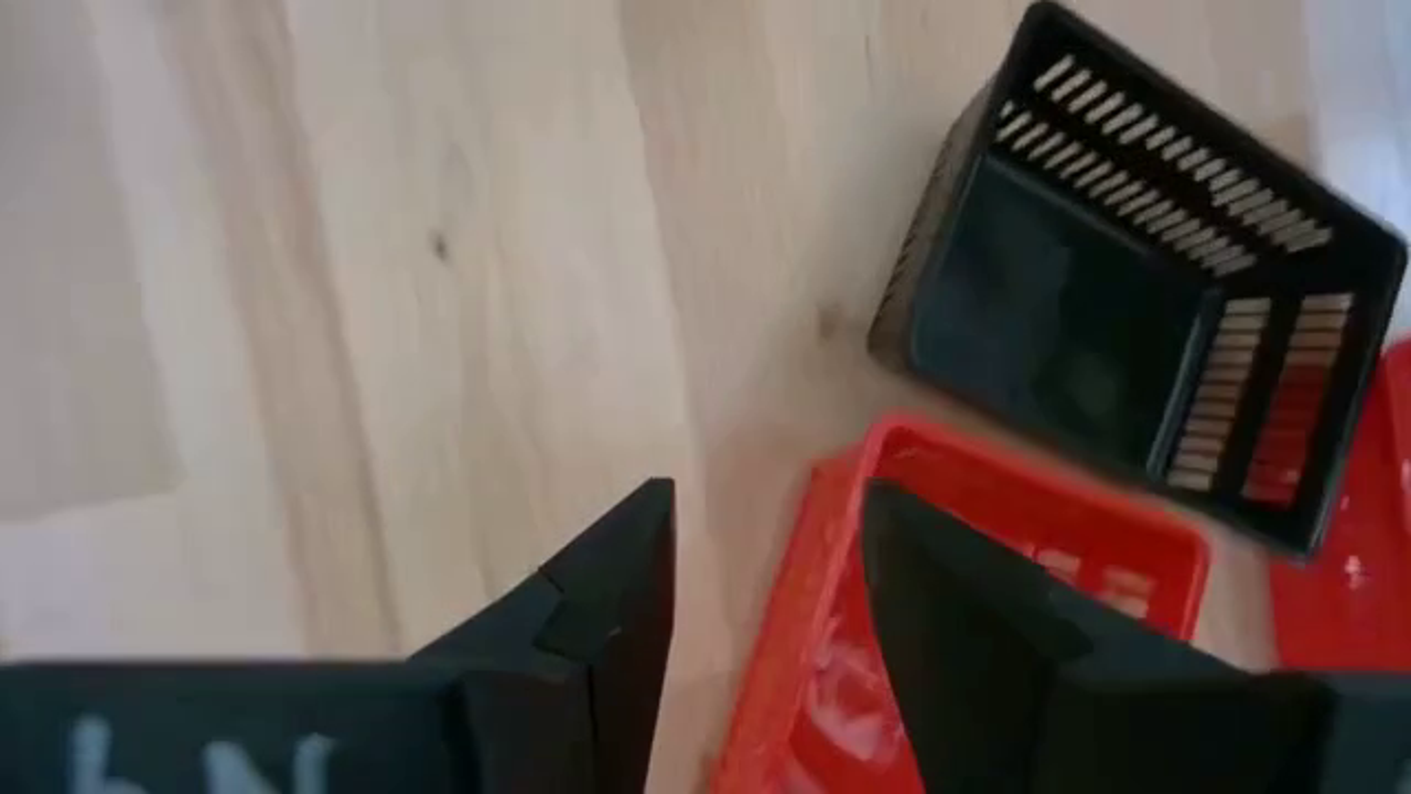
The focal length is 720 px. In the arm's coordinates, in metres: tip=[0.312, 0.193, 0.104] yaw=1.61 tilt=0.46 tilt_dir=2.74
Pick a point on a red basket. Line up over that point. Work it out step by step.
Red basket: pixel (816, 739)
Spot straight below the gripper: (655, 479)
Offset right in the picture ≈ 0.055 m
Offset up in the picture ≈ -0.086 m
Picture right, in the arm's axes = (cos(yaw), sin(yaw)) = (cos(1.61), sin(1.61)) = (-0.039, 0.999)
Picture up, in the arm's axes = (-sin(yaw), cos(yaw)) = (-0.999, -0.039)
Move = offset right × picture right + offset up × picture up = 0.055 × (-0.039, 0.999) + (-0.086) × (-0.999, -0.039) = (0.084, 0.058) m
New position = tip + move = (0.312, 0.193) + (0.084, 0.058) = (0.396, 0.251) m
Distance to move = √(0.084² + 0.058²) = 0.102 m
Lined up to begin with (within 0.02 m)? 0.102 ≥ 0.02, so no
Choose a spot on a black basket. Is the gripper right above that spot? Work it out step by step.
Black basket: pixel (1138, 298)
Spot straight below the gripper: (655, 479)
Offset right in the picture ≈ 0.185 m
Offset up in the picture ≈ 0.066 m
Picture right, in the arm's axes = (cos(yaw), sin(yaw)) = (cos(1.61), sin(1.61)) = (-0.039, 0.999)
Picture up, in the arm's axes = (-sin(yaw), cos(yaw)) = (-0.999, -0.039)
Move = offset right × picture right + offset up × picture up = 0.185 × (-0.039, 0.999) + 0.066 × (-0.999, -0.039) = (-0.073, 0.182) m
New position = tip + move = (0.312, 0.193) + (-0.073, 0.182) = (0.239, 0.375) m
Distance to move = √((-0.073)² + 0.182²) = 0.196 m
Lined up (within 0.02 m)? 0.196 ≥ 0.02, so no
